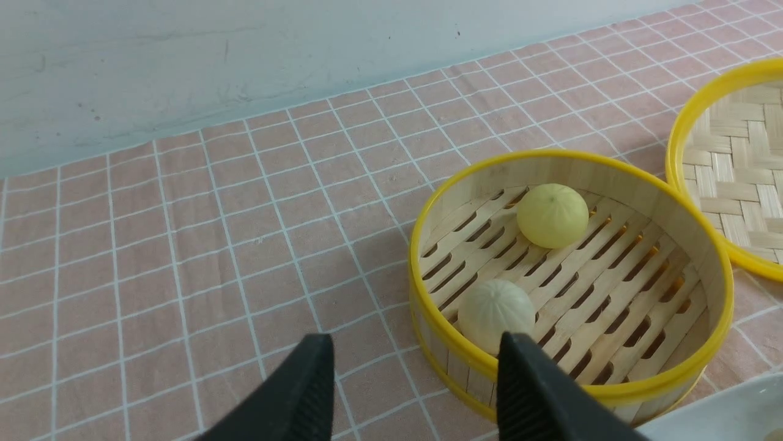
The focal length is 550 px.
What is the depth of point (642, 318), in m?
0.40
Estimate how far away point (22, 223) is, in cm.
51.9
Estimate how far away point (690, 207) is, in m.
0.42
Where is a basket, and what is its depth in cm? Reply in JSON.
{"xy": [632, 294], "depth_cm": 41.7}
